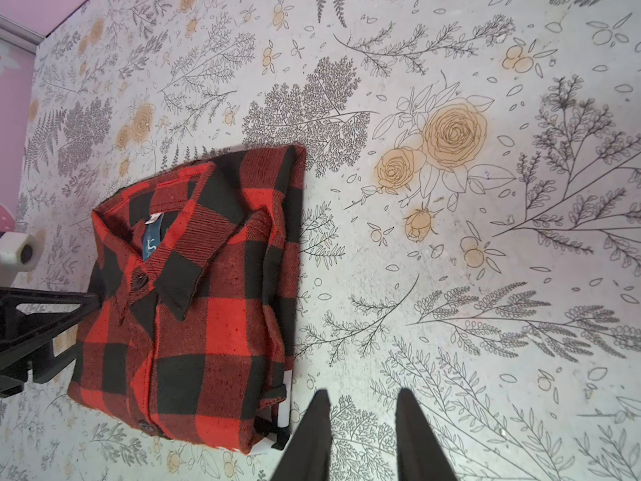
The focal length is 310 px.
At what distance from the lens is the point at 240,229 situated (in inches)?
9.35

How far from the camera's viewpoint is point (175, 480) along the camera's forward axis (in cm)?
30.1

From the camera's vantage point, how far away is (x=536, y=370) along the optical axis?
14.6cm

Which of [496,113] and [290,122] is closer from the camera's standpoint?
[496,113]

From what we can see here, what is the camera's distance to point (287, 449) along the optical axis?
0.240ft

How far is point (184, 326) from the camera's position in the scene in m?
0.24

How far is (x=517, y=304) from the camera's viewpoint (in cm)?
15.3

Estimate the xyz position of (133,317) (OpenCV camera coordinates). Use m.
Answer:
(-0.138, 0.054, 0.256)

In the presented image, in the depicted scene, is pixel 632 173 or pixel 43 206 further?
pixel 43 206

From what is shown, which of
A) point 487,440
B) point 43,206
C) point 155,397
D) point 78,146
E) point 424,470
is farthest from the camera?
point 43,206

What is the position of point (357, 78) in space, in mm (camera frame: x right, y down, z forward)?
(29, -114, 227)

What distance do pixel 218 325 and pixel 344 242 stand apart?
0.11 meters

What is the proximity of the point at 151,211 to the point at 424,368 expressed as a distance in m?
0.24

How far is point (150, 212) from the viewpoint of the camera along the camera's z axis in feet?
0.91

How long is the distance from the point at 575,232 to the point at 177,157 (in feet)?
1.17

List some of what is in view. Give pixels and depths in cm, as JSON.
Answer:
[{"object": "red-and-black long sleeve shirt", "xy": [194, 297], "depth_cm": 24.3}]

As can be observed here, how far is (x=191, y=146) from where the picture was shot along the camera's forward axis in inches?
13.25

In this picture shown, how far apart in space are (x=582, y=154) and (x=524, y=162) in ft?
0.09
